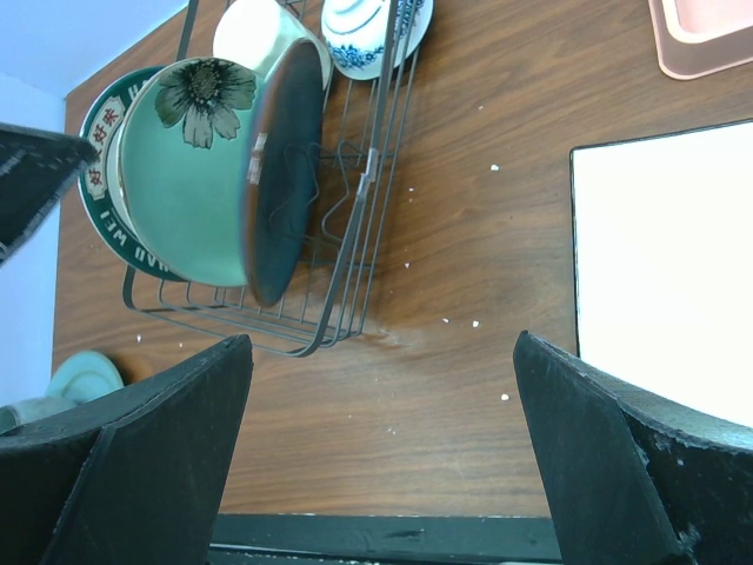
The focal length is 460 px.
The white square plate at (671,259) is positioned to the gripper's right.
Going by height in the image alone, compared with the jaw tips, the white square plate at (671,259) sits higher.
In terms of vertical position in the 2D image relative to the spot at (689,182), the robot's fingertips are further down.
